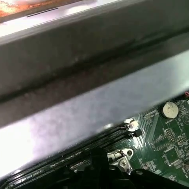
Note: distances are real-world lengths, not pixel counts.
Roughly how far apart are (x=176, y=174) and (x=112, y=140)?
0.277ft

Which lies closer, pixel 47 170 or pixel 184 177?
pixel 47 170

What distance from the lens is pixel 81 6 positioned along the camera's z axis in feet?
0.718

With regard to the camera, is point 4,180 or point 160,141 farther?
point 160,141

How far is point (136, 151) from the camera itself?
175 millimetres

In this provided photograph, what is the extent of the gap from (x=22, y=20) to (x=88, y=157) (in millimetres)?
189

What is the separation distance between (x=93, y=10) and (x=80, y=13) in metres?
0.020

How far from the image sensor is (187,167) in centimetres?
18.1

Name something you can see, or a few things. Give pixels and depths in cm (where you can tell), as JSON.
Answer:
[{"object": "coin battery", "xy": [169, 110], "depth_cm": 18.4}, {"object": "blurry grey case wall", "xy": [82, 99]}]

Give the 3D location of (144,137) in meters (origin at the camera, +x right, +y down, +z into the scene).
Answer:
(0.057, 0.049, 0.180)

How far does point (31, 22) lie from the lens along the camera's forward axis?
7.97 inches

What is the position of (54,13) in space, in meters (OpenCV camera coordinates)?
(-0.054, -0.109, 0.210)

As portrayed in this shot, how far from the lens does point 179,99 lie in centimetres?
19.5

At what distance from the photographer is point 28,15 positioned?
0.203 metres

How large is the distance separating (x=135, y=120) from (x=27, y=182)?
0.429 ft

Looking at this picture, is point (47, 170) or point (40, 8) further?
point (40, 8)

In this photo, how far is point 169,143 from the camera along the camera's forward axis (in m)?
0.184

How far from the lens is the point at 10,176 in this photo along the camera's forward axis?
0.147 metres
